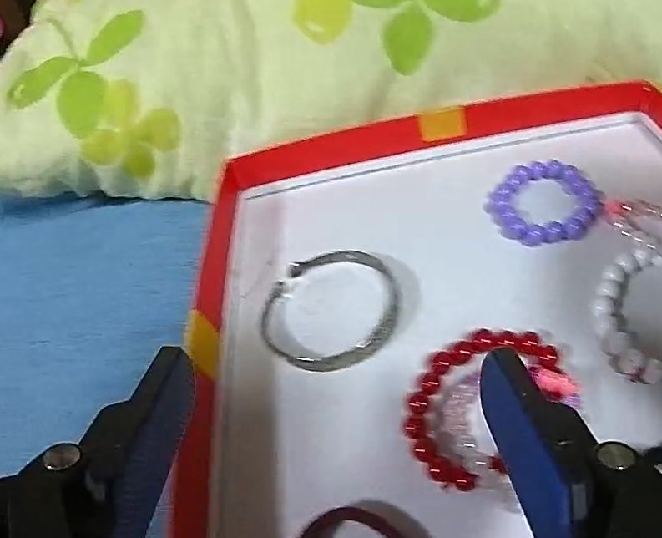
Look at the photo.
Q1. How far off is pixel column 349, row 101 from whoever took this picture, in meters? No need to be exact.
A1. roughly 0.28 m

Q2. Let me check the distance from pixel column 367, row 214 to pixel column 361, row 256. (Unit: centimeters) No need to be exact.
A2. roughly 3 cm

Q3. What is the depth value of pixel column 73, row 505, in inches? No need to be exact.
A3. roughly 3 in

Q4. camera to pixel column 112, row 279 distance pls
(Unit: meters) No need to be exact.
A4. roughly 0.29 m

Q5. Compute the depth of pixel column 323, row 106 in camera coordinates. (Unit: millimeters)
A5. roughly 284 mm

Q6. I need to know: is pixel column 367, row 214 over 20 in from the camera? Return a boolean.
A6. false

